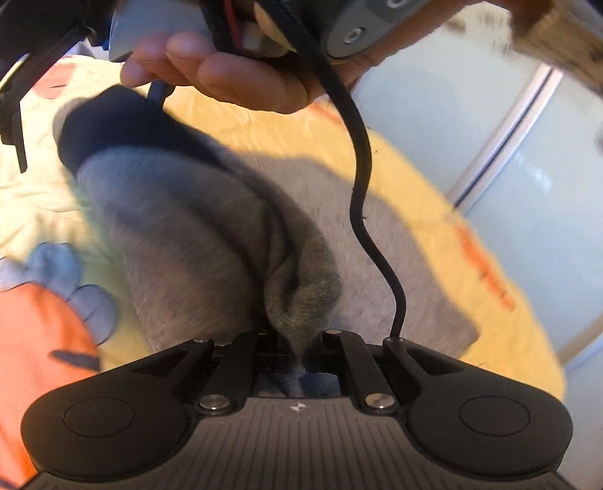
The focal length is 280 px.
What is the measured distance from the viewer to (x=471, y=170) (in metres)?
0.996

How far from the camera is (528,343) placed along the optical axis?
0.302 metres

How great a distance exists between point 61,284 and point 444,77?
4.411 feet

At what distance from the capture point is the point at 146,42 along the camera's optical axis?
3.44 inches

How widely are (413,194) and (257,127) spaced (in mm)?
287

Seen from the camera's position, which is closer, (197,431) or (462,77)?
(197,431)

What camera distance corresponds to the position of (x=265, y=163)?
1.019 ft

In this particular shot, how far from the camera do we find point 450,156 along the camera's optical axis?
3.366 ft

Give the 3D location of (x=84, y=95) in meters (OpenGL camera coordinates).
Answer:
(-0.275, 0.202, -0.246)

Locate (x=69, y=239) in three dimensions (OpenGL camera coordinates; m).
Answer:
(-0.143, 0.008, -0.136)

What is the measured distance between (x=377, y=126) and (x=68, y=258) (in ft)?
4.347

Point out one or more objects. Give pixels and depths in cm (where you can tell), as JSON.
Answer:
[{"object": "dark navy cuff", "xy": [113, 124]}, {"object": "grey knit sock", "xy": [196, 241]}, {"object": "yellow bedspread", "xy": [271, 124], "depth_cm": 39.9}]

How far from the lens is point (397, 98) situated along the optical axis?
3.545 feet

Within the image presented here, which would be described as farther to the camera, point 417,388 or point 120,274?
point 120,274

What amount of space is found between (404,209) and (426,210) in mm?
74

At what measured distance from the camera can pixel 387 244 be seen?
0.299 metres

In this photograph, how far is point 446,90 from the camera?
93.3 cm

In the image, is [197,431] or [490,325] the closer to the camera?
[197,431]
